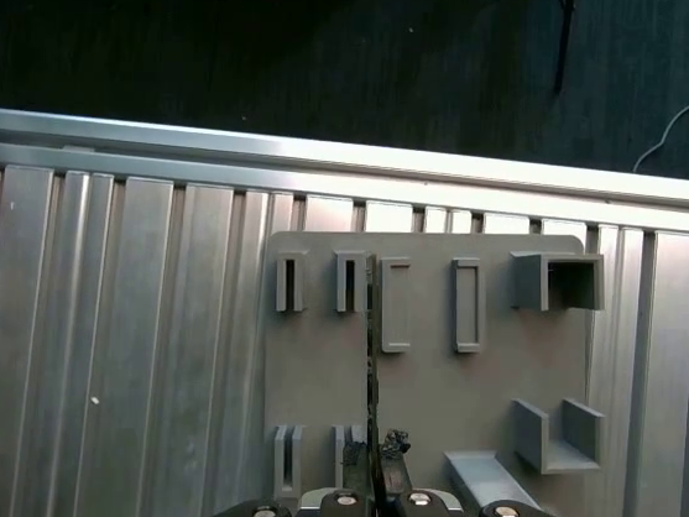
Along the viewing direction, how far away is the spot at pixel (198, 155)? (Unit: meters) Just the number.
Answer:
0.329
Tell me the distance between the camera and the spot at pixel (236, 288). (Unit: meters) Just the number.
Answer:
0.319
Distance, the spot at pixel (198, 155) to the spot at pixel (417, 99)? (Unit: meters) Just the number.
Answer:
0.910
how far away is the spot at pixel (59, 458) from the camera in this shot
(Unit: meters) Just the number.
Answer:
0.311
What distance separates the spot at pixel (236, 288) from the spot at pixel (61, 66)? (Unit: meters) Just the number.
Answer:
1.100
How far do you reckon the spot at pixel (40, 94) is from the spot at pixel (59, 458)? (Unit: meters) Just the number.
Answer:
1.089
